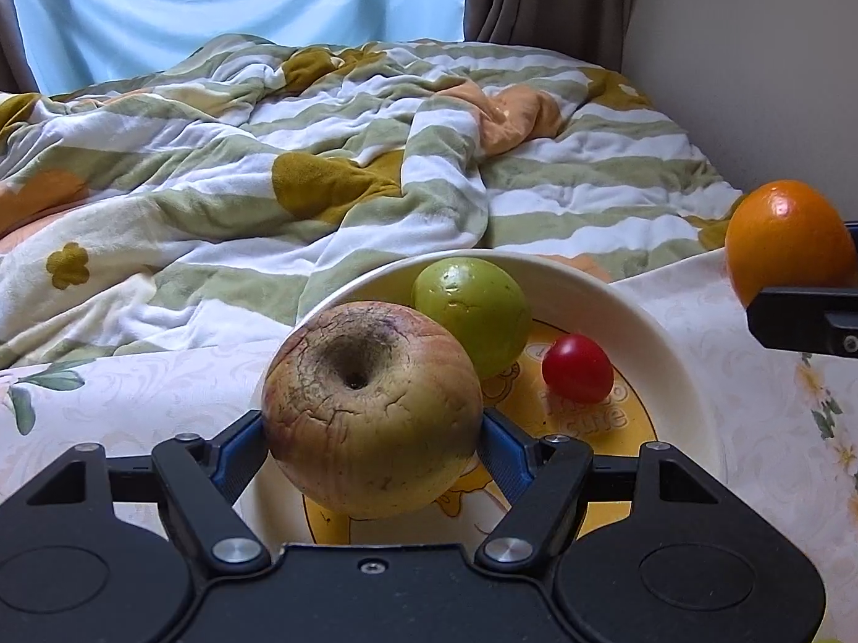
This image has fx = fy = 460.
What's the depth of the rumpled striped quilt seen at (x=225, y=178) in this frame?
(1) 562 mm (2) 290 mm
1
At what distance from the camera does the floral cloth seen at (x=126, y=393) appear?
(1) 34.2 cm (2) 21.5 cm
2
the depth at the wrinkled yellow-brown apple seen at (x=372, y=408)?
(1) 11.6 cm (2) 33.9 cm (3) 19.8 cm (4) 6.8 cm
1
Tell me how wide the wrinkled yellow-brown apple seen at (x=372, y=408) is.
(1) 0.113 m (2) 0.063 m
2
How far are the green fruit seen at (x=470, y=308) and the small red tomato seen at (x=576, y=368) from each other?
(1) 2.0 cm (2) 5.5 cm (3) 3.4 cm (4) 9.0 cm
2
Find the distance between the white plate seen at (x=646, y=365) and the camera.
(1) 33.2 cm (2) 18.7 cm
2
